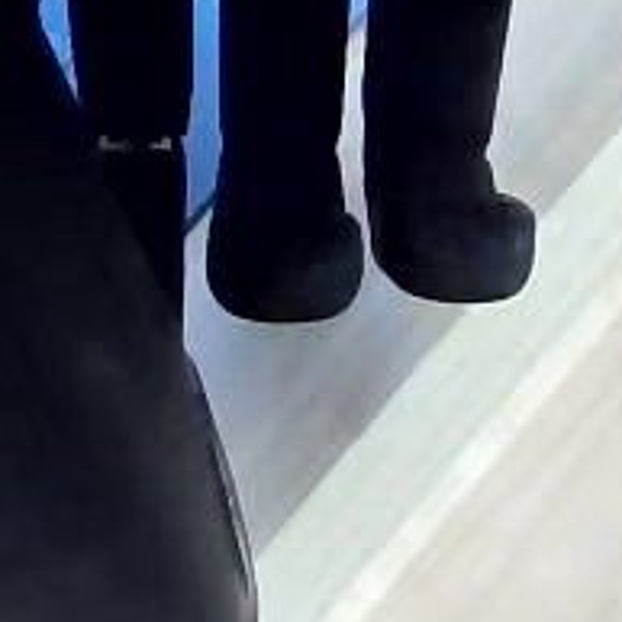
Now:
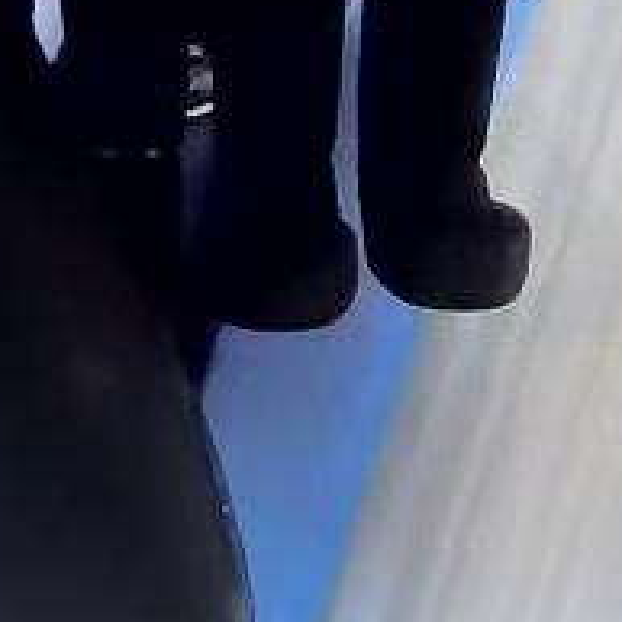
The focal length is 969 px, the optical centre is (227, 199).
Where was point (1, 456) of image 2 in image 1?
on the gripper
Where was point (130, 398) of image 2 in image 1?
on the gripper
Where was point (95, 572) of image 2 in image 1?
on the gripper
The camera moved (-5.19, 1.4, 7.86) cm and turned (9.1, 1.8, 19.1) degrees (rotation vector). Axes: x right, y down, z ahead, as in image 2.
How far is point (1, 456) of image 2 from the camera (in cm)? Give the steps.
In image 1: it moves with the camera, so can't triangulate
Depth ≈ 6.5 cm
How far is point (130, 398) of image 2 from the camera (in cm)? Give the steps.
In image 1: it moves with the camera, so can't triangulate
Depth ≈ 7.1 cm
